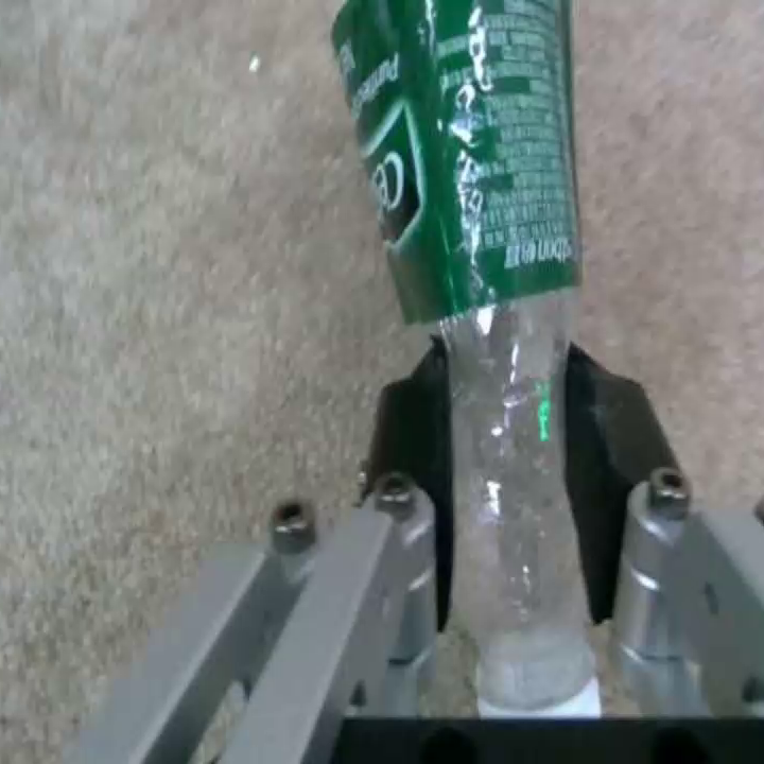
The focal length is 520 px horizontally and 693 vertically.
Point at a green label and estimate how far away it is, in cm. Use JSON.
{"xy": [458, 83], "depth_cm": 11.1}
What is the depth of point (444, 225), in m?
0.12
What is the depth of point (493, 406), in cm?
12.1
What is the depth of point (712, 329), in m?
0.17
